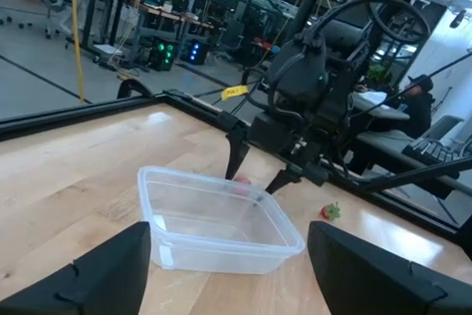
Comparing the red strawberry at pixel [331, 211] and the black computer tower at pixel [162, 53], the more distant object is the black computer tower.
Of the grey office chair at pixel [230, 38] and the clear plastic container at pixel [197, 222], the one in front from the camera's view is the clear plastic container.
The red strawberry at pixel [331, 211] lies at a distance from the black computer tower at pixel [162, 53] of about 3.808 m.
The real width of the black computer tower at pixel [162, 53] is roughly 0.298 m.
